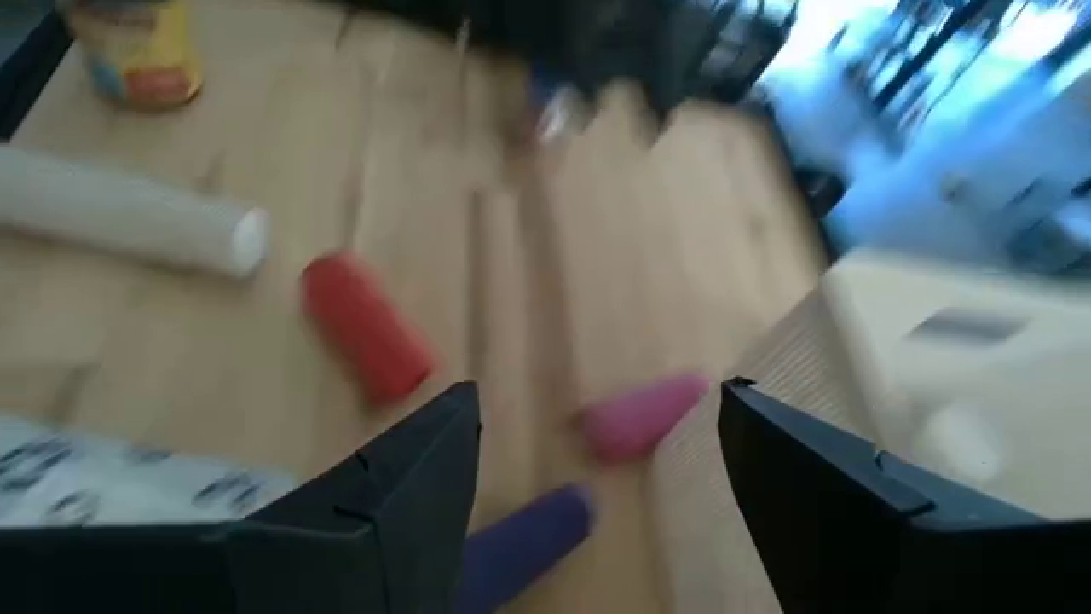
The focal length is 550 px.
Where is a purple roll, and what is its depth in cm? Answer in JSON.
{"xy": [513, 551], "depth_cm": 31.0}
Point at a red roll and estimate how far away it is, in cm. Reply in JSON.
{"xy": [380, 347], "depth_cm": 34.7}
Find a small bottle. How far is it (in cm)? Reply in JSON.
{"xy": [130, 33], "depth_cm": 37.1}
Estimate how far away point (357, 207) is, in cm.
44.1
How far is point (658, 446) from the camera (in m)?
0.402
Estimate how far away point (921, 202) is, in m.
2.537
